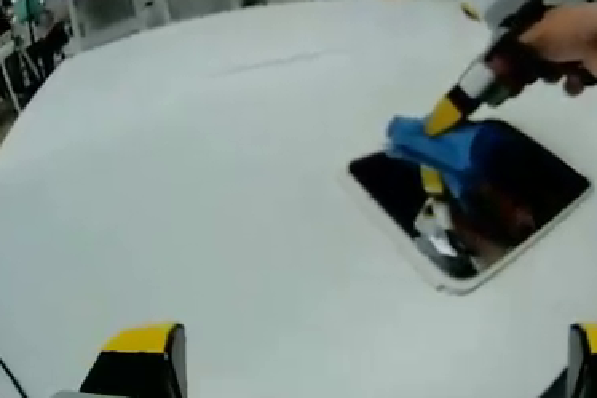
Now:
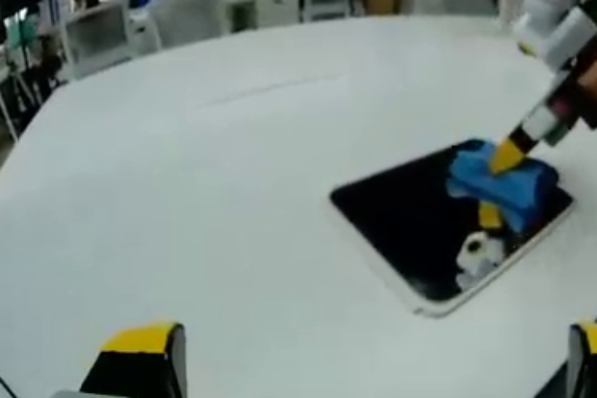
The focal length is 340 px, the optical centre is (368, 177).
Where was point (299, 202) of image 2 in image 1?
[309, 176]
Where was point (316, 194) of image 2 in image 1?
[330, 166]
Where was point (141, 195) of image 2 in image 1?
[149, 163]
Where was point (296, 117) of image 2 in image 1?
[311, 89]
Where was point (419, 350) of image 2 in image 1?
[440, 329]
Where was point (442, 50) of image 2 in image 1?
[458, 31]
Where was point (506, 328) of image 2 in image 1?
[528, 309]
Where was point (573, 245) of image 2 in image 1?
[591, 229]
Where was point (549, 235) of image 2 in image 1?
[570, 215]
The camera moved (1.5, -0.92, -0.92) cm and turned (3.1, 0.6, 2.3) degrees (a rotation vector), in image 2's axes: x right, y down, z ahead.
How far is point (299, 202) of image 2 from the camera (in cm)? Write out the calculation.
In image 1: (309, 176)
Lens distortion: small
Without the rotation = (309, 176) rotated by (-3.1, -0.6, -2.3) degrees = (306, 197)
Disparity in x = 306 - 299 = 7 px, too small to triangulate
Depth by eye: about 32.8 cm
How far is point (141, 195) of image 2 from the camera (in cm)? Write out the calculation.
In image 1: (149, 163)
Lens distortion: too large to triangulate
Depth by eye: about 32.5 cm
